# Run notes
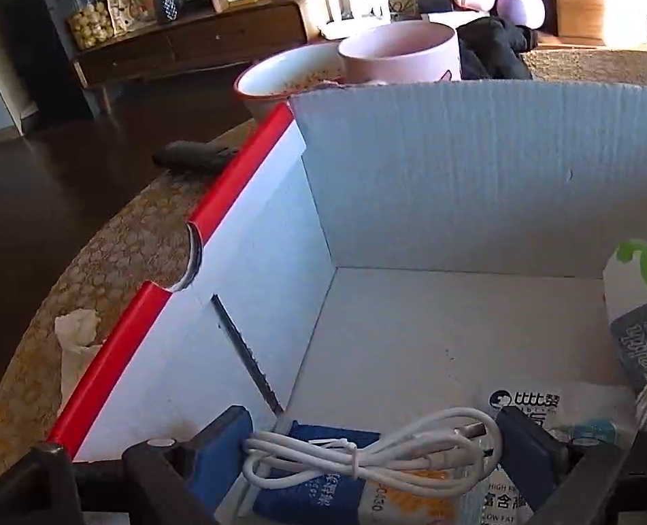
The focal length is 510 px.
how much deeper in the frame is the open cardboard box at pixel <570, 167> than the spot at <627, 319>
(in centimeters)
Roughly 2.9 cm.
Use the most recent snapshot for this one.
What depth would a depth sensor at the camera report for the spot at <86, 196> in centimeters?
It's roughly 168.8 cm from the lens.
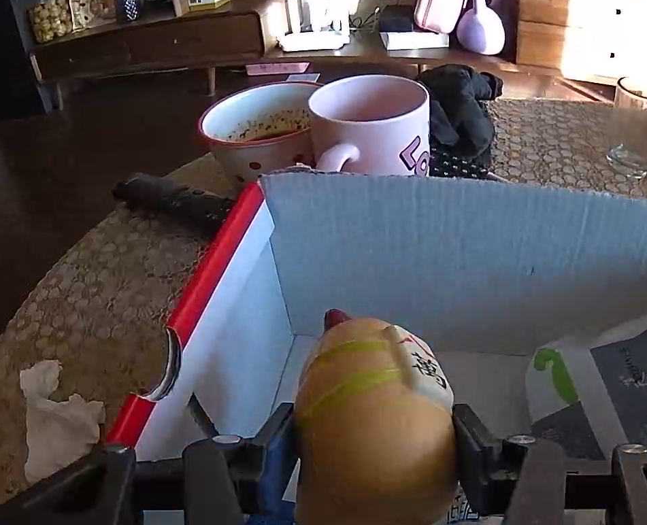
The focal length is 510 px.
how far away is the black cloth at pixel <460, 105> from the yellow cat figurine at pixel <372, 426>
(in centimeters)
About 36.5 cm, straight-line.
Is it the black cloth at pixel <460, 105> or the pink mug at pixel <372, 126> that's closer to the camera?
Should be the pink mug.
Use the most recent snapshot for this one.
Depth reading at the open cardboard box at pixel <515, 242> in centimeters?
Maybe 21.7 cm.
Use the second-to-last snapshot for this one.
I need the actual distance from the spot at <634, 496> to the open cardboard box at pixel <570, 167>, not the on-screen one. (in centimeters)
About 16.5 cm.
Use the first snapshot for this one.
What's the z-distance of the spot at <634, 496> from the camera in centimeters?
Depth: 7.2 cm.
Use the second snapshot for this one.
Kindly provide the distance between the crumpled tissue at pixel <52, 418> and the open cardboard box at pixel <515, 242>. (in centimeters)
Estimated: 25.3 cm.
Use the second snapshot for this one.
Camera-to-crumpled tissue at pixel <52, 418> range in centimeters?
Looks like 24.1 cm.
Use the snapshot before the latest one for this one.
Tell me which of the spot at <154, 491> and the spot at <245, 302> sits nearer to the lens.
That would be the spot at <154, 491>.
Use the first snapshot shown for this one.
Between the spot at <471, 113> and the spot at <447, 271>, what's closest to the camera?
The nearer one is the spot at <471, 113>.
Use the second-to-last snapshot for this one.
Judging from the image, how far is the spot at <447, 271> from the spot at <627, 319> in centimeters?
Looks like 10.7 cm.
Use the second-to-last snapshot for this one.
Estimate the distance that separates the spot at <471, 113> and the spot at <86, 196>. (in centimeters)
175.2 cm or so.
